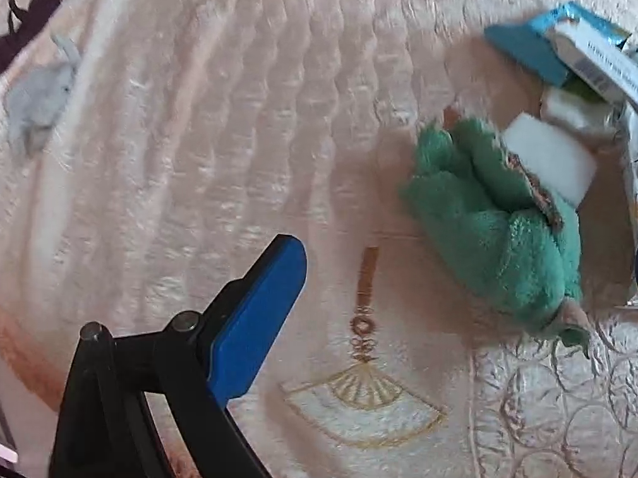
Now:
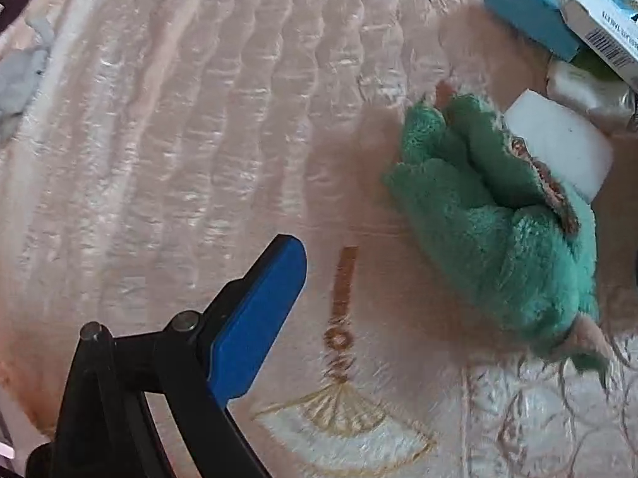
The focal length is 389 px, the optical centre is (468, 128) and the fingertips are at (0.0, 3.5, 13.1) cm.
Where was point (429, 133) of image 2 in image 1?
[440, 151]
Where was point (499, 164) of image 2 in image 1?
[498, 176]
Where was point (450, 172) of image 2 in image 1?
[457, 183]
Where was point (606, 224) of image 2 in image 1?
[589, 225]
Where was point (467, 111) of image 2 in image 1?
[471, 132]
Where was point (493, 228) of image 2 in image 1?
[494, 227]
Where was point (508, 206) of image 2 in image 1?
[506, 210]
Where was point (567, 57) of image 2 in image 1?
[558, 83]
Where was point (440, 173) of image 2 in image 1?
[449, 184]
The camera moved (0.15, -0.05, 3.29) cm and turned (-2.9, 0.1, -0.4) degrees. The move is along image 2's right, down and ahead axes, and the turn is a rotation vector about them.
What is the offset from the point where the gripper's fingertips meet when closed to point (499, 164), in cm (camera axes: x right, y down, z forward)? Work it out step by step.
Match in image 1: (498, 176)
Lens distortion: small
Without the rotation = (498, 176) rotated by (2.9, -0.1, 0.4) degrees = (497, 156)
Shift in y = 156 - 164 = -8 px, too small to triangulate
Depth ≈ 15.2 cm
Right of the camera = (x - centre x) · depth / focal length = (499 - 468) · 15.2 / 389 = 1.2 cm
Down from the camera = (y - centre y) · depth / focal length = (164 - 128) · 15.2 / 389 = 1.4 cm
Offset = (right, down, depth) - fingertips = (1.2, 1.4, 15.2) - (0.0, 3.5, 13.1) = (1.2, -2.1, 2.1) cm
Between the fingers? no
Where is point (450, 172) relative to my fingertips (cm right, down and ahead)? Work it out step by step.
Match in image 1: (457, 183)
Lens distortion: too large to triangulate
Depth ≈ 15.7 cm
Right of the camera = (x - centre x) · depth / focal length = (450 - 468) · 15.7 / 389 = -0.7 cm
Down from the camera = (y - centre y) · depth / focal length = (172 - 128) · 15.7 / 389 = 1.8 cm
Offset = (right, down, depth) - fingertips = (-0.7, 1.8, 15.7) - (0.0, 3.5, 13.1) = (-0.7, -1.7, 2.6) cm
Between the fingers? no
